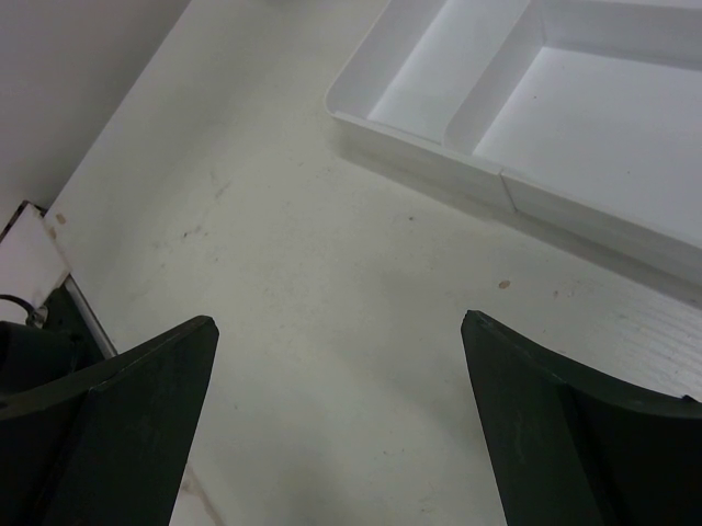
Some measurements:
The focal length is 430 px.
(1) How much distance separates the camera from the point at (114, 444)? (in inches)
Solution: 3.4 in
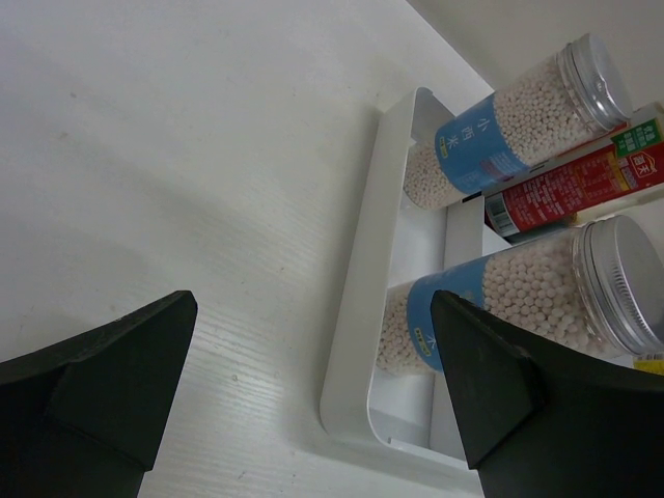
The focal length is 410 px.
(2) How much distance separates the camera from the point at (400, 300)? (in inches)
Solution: 9.5 in
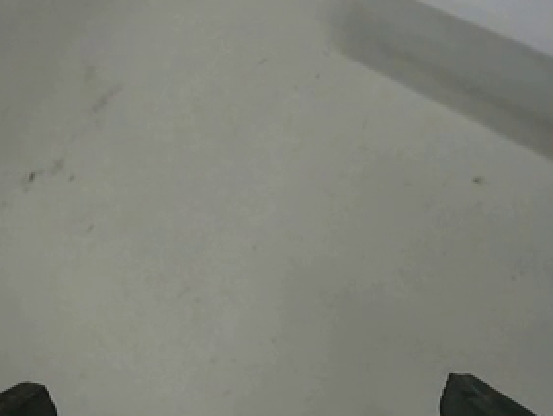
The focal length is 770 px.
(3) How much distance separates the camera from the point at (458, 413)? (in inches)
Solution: 5.3 in
